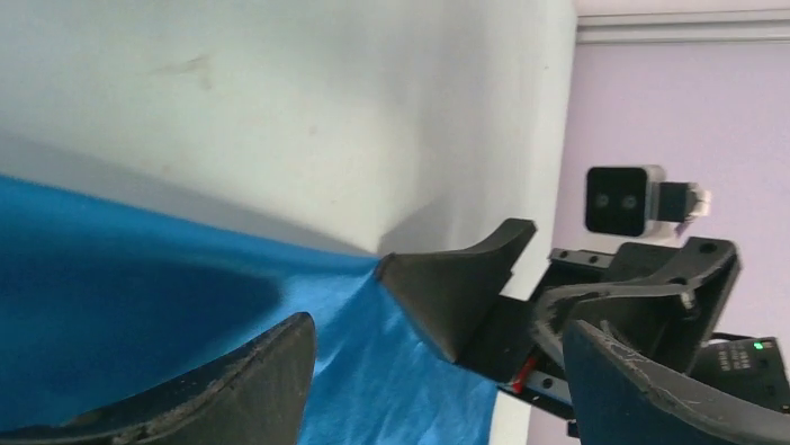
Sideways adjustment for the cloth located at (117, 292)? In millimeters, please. 73 left
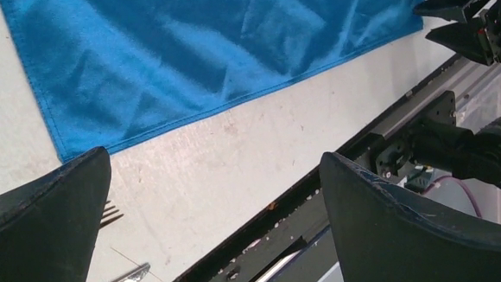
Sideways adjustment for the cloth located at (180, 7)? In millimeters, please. 28 left
